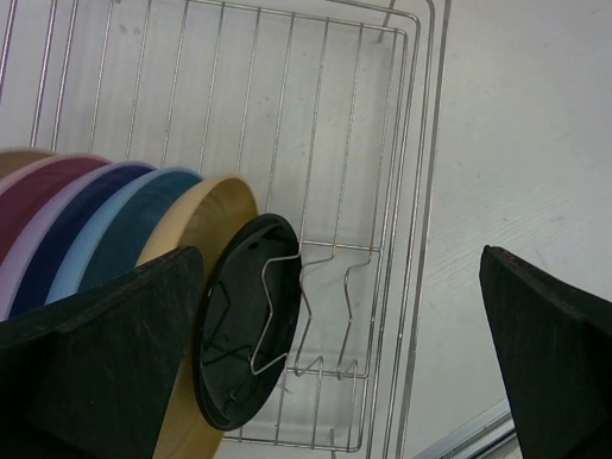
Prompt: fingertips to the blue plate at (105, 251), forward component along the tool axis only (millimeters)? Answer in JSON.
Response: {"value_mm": 38}

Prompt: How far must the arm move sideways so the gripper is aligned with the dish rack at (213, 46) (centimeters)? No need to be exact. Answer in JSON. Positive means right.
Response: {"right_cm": -12}

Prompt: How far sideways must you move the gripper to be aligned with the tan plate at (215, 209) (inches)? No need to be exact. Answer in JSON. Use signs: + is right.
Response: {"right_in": -3}

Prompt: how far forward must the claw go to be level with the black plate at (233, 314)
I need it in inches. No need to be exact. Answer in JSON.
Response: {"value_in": 2}

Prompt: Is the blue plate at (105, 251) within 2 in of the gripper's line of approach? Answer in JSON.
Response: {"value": false}

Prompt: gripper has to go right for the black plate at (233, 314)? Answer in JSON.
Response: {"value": false}

